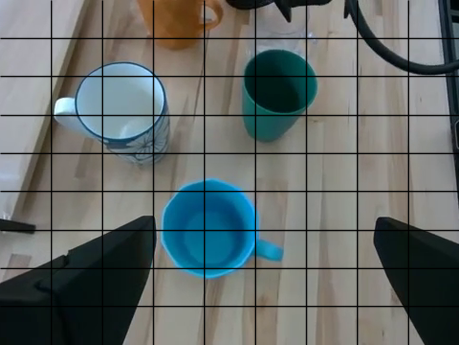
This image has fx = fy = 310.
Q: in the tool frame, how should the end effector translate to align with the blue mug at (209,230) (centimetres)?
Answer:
4.5 to the left / 13.0 down
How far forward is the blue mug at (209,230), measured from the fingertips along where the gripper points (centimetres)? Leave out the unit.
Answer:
22.5
